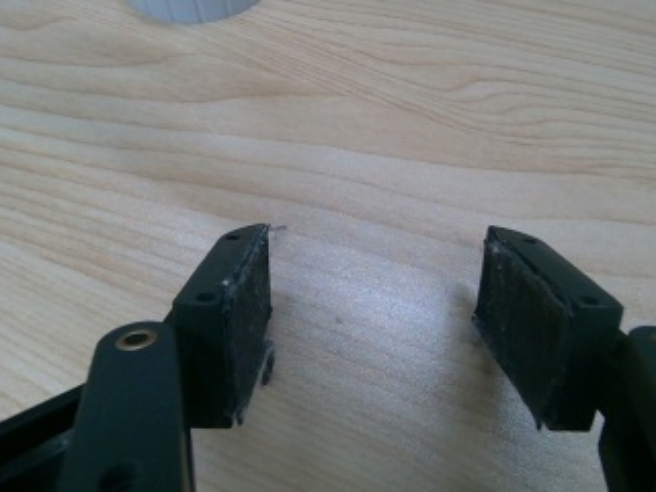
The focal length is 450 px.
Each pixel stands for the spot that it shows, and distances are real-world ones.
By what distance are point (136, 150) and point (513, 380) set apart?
0.120 meters

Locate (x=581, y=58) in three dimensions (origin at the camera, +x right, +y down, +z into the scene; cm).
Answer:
(8.9, -6.6, 15.4)

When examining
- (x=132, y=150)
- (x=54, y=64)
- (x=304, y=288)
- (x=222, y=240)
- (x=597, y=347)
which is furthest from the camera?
(x=54, y=64)

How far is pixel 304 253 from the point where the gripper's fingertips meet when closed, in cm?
1.9

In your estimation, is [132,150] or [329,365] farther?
[132,150]

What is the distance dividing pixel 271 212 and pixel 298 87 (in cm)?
5.0

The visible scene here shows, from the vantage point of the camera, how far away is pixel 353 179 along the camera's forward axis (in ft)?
0.422

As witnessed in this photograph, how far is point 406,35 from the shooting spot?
0.160 meters

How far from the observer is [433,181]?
128 millimetres

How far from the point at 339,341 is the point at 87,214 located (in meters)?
0.078

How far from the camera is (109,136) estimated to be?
0.138 metres

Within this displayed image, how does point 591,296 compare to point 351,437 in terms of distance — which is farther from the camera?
point 351,437

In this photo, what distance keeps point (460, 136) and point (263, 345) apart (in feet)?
0.284

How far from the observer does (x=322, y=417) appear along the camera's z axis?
97 mm

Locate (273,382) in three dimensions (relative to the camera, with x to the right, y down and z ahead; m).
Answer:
(-0.012, 0.031, 0.101)

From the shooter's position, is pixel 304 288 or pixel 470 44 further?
pixel 470 44

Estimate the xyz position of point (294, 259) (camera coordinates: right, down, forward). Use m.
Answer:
(-0.009, 0.003, 0.116)

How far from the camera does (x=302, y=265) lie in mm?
115

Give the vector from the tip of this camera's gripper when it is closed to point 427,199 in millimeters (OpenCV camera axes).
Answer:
(16, -19, 13)

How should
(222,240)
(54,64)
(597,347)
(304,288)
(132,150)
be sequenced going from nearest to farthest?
(597,347) < (222,240) < (304,288) < (132,150) < (54,64)

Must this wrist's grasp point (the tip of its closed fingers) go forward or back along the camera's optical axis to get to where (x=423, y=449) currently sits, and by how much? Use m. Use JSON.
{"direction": "back", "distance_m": 0.019}

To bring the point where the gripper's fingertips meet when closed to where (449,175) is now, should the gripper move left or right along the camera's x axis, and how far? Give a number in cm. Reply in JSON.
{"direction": "right", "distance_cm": 2.4}

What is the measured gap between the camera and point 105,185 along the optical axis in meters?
0.129

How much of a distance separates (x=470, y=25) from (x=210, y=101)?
0.099m

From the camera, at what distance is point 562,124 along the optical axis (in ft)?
0.454

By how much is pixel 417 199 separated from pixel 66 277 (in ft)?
0.310

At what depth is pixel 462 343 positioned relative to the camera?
0.104 metres
